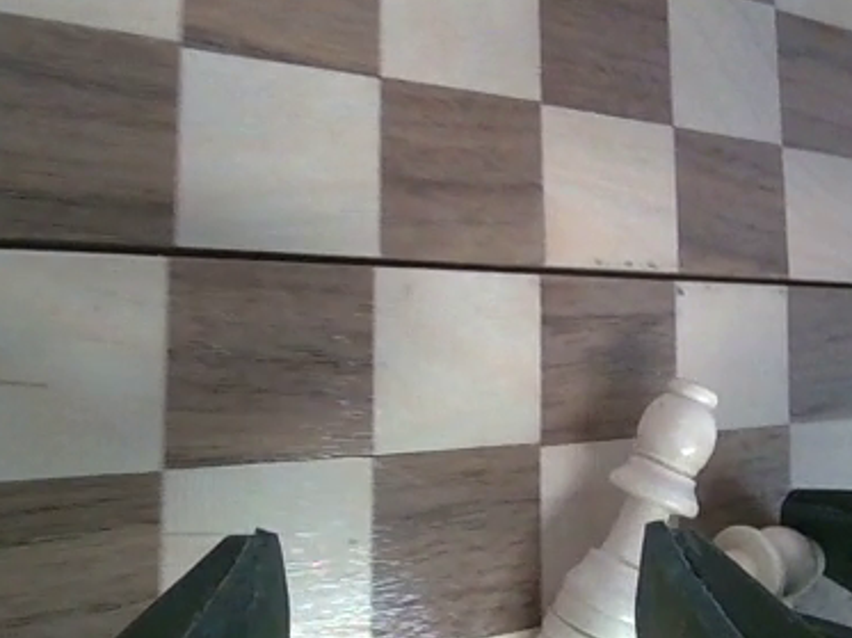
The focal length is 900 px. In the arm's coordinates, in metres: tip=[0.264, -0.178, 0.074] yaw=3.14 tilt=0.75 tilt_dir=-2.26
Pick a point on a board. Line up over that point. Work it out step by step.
Board: at (362, 190)
Spot straight below the gripper: (324, 526)
Gap right in the image: about 0.005 m
Gap up in the image: about 0.050 m
Image right, in the arm's axes = (cos(yaw), sin(yaw)) = (cos(3.14), sin(3.14)) = (-1.000, 0.002)
Image up, in the arm's axes = (-sin(yaw), cos(yaw)) = (-0.002, -1.000)
Move = gap right * image right + gap up * image up = 0.005 * (-1.000, 0.002) + 0.050 * (-0.002, -1.000) = (-0.005, -0.050) m
Target = tip + move = (0.264, -0.178) + (-0.005, -0.050) = (0.259, -0.228) m
Length of the move = sqrt((-0.005)^2 + (-0.050)^2) = 0.050 m
Lined up to begin with (within 0.02 m)? 0.050 >= 0.02, so no
